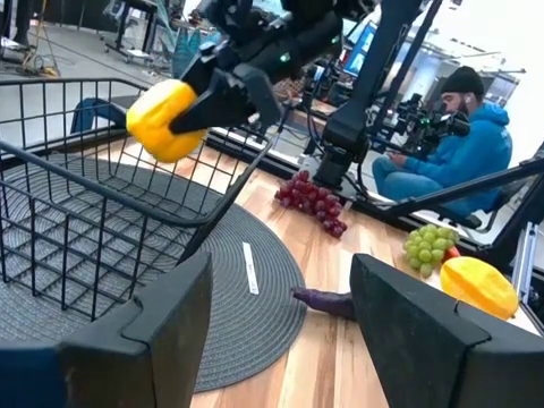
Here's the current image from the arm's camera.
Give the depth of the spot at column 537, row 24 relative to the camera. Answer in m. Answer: 3.712m
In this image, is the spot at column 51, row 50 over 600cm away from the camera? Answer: no
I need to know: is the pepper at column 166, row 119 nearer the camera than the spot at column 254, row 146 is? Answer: yes
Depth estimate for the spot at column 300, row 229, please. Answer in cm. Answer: 55.6cm
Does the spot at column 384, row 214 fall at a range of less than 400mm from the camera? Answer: no
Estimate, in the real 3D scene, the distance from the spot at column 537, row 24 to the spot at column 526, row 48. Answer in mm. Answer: 219mm
